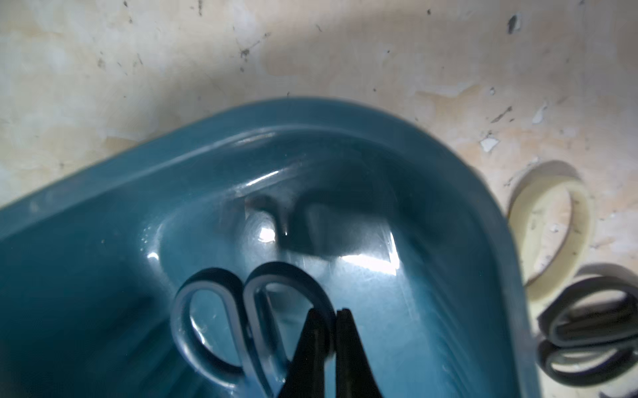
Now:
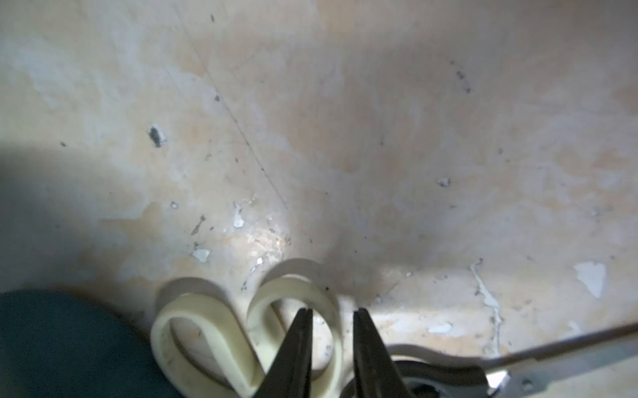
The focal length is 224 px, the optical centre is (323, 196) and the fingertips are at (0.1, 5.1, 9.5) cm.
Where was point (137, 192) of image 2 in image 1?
[467, 71]
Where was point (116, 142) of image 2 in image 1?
[476, 21]
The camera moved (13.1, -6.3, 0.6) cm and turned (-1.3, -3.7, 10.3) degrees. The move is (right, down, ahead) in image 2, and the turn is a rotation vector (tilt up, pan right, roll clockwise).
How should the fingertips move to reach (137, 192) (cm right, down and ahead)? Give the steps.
Match in image 1: (467, 71)
Lens distortion: small
With the camera's turn undone = (467, 71) rotated by (1.3, 3.7, -10.3) degrees = (464, 32)
Disparity in x = 464 - 137 = 327 px
Pixels from centre = 464 - 323 = 141 px
Depth = (focal length * move right - pixels from centre * move ahead) / disparity = (224 * 13.1 - 141 * 0.6) / 327 = (2934.4 - 84.6) / 327 = 2849.8 / 327 = 8.7 cm
Right of the camera = (x - centre x) * depth / focal length = (137 - 323) * 8.7 / 224 = -7.2 cm
Down from the camera = (y - centre y) * depth / focal length = (192 - 196) * 8.7 / 224 = -0.2 cm
From the fingertips = (right, down, depth) - fingertips = (-7.2, -0.2, 8.7) - (0.1, 5.1, 9.5) = (-7.3, -5.3, -0.8) cm
Would the fingertips close on that exact spot? no
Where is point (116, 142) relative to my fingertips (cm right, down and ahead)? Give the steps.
Match in image 1: (476, 21)
Lens distortion: small
With the camera's turn undone = (476, 21) rotated by (1.3, 3.7, -10.3) degrees = (464, -23)
Disparity in x = 464 - 116 = 348 px
Pixels from centre = 464 - 323 = 141 px
Depth = (focal length * move right - pixels from centre * move ahead) / disparity = (224 * 13.1 - 141 * 0.6) / 348 = (2934.4 - 84.6) / 348 = 2849.8 / 348 = 8.2 cm
Right of the camera: about -7.6 cm
Down from the camera: about -1.8 cm
From the fingertips = (right, down, depth) - fingertips = (-7.6, -1.8, 8.2) - (0.1, 5.1, 9.5) = (-7.7, -6.9, -1.3) cm
Would the fingertips close on that exact spot? no
